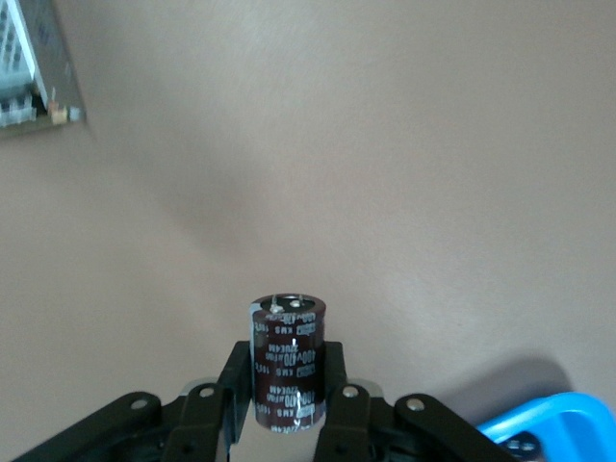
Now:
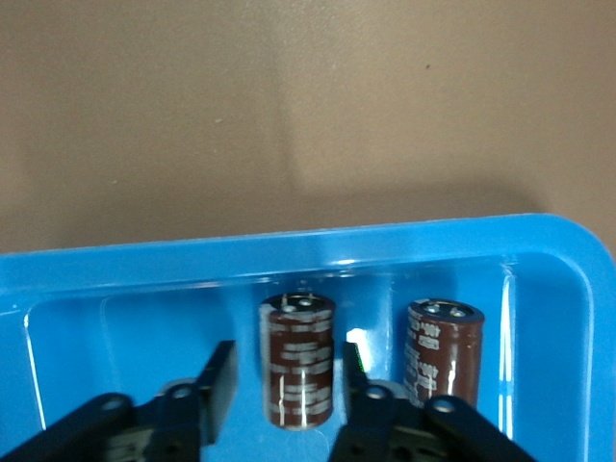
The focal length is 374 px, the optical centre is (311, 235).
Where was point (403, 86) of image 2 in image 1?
[451, 338]
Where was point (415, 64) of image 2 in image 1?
[452, 326]
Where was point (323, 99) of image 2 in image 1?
[413, 363]
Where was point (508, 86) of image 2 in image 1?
[507, 313]
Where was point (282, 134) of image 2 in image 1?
[399, 387]
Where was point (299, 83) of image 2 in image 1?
[398, 361]
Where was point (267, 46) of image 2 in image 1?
[375, 352]
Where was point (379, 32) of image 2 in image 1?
[428, 320]
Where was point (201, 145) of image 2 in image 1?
hidden
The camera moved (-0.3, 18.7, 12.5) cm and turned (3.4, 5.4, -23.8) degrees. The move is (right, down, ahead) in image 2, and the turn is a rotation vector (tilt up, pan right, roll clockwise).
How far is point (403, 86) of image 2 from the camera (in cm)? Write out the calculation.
Same point in image 1: (451, 338)
Lens distortion: small
With the camera's turn undone = (451, 338) rotated by (-3.4, -5.4, 23.8) degrees = (358, 400)
Disparity in y = 400 - 86 = 314 px
Pixels from centre = 400 - 235 = 165 px
Depth = (focal length * move down - pixels from centre * move ahead) / disparity = (374 * 18.7 - 165 * 12.5) / 314 = (6993.8 - 2062.5) / 314 = 4931.3 / 314 = 15.7 cm
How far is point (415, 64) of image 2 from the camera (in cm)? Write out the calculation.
Same point in image 1: (452, 326)
Lens distortion: small
With the camera's turn undone = (452, 326) rotated by (-3.4, -5.4, 23.8) degrees = (364, 389)
Disparity in y = 389 - 64 = 325 px
Pixels from centre = 389 - 235 = 154 px
Depth = (focal length * move down - pixels from centre * move ahead) / disparity = (374 * 18.7 - 154 * 12.5) / 325 = (6993.8 - 1925) / 325 = 5068.8 / 325 = 15.6 cm
